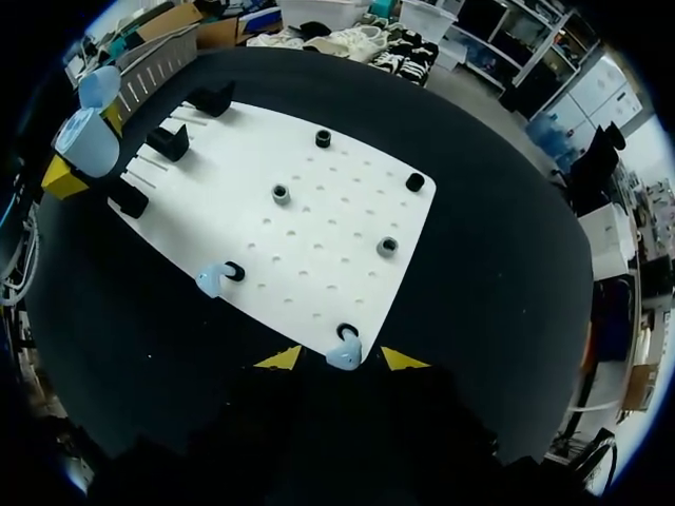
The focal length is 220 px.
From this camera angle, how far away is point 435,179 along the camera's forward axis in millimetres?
180

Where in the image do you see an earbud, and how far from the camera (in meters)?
[345, 351], 0.104 meters

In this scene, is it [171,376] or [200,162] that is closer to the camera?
[171,376]

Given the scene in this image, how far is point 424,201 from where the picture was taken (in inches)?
6.38

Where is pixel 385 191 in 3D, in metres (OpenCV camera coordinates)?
(0.033, -0.055, 0.159)

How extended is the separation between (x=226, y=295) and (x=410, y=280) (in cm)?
12.9

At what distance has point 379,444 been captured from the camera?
5.03 inches

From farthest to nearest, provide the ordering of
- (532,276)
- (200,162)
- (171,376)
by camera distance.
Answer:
(532,276)
(200,162)
(171,376)

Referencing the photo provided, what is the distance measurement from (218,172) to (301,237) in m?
0.091

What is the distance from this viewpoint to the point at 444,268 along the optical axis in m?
0.162

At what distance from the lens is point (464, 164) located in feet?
0.626

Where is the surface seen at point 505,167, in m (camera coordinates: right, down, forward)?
(0.206, -0.123, 0.205)

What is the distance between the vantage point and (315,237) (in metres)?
0.145

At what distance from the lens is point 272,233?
142 mm

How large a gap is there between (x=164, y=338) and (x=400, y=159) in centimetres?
25.0

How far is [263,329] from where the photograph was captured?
0.138 metres

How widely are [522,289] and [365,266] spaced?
17.1 cm

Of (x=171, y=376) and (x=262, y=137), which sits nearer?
(x=171, y=376)
